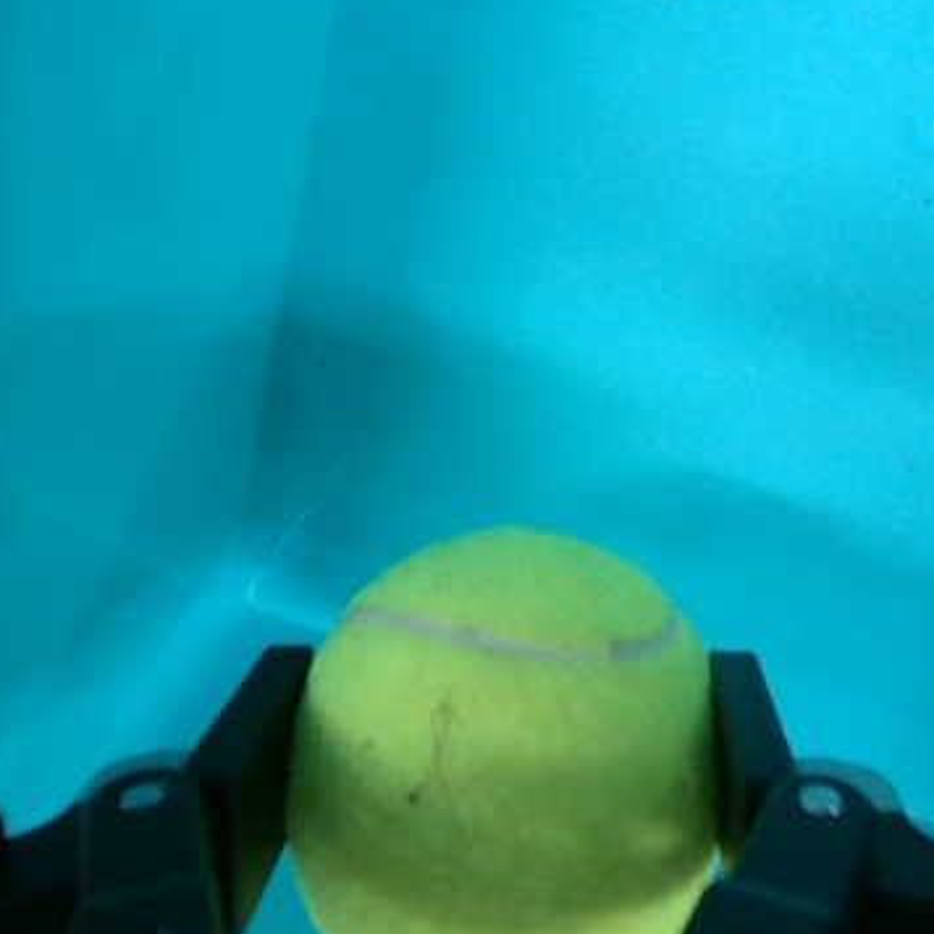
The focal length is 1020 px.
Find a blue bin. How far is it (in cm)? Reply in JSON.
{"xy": [801, 153], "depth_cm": 19.1}
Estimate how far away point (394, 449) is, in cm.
22.5
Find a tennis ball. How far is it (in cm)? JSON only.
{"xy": [505, 756], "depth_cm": 12.4}
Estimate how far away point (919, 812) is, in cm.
24.5
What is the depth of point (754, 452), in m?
0.214
